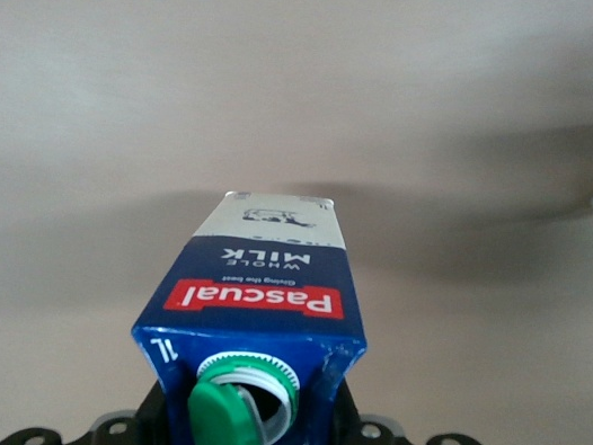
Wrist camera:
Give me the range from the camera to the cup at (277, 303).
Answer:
I can't see the cup here.
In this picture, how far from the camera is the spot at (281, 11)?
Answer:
374 mm
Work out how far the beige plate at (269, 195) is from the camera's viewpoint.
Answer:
I can't tell, because I don't see any beige plate.
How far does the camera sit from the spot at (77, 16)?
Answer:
367 mm
